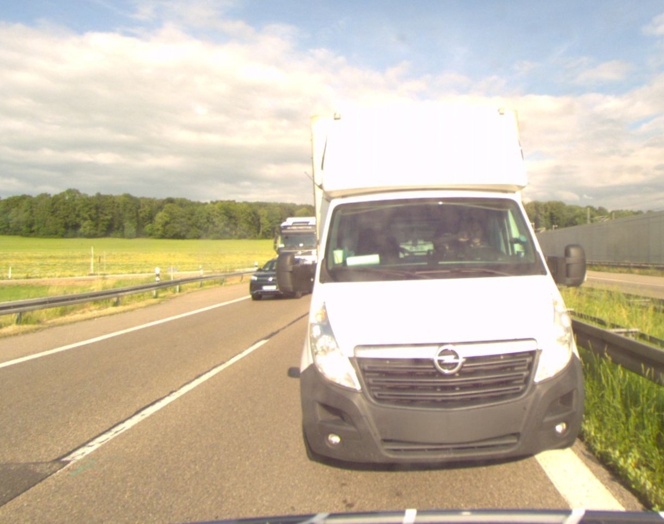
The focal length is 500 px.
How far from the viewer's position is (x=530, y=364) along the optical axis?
293cm

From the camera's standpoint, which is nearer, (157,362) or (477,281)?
(477,281)

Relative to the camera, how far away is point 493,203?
13.7ft

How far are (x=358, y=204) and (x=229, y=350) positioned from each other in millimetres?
6328

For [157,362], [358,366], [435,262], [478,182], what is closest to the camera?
[358,366]

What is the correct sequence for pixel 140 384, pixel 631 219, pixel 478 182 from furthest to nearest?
pixel 631 219 > pixel 140 384 > pixel 478 182

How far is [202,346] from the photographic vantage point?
34.4 ft

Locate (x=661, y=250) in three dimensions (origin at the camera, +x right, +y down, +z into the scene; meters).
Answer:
(31.54, -1.15, 42.71)

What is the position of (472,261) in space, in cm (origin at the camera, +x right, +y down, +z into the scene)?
(144, -1, 483)

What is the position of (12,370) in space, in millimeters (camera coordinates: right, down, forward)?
(-5213, 1824, 9351)

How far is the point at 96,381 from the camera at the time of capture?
7.87 metres

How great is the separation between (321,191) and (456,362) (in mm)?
2077

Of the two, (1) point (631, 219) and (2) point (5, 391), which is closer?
(2) point (5, 391)

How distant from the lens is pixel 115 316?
56.2ft

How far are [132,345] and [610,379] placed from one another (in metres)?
9.71

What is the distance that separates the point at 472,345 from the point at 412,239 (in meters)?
2.12

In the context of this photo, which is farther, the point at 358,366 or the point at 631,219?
the point at 631,219

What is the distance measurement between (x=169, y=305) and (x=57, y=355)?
33.3 feet

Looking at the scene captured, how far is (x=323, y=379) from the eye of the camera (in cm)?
334

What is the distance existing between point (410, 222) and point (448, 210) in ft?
1.25

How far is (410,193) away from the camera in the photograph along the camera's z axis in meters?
4.25

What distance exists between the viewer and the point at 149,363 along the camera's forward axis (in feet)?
29.6

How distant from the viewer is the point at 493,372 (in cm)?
294
